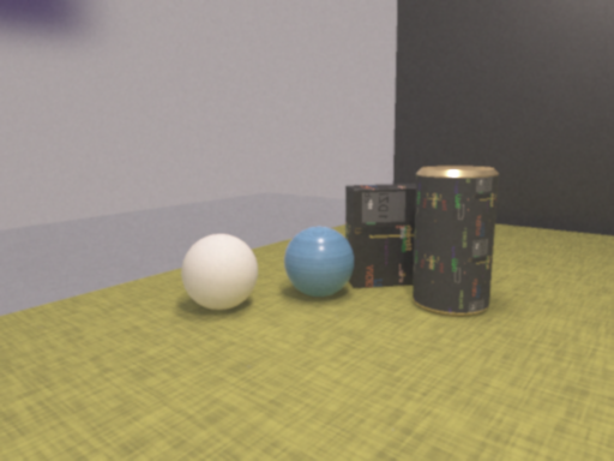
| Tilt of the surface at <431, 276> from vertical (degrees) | 0 deg |
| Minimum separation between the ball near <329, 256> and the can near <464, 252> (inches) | 2.2 in |
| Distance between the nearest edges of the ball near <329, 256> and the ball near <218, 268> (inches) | 1.1 in |
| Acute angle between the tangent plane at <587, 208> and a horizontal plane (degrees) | 90 deg |
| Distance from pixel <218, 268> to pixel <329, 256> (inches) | 3.8 in |
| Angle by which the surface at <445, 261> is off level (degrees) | 90 deg |
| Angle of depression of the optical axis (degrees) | 11 deg |
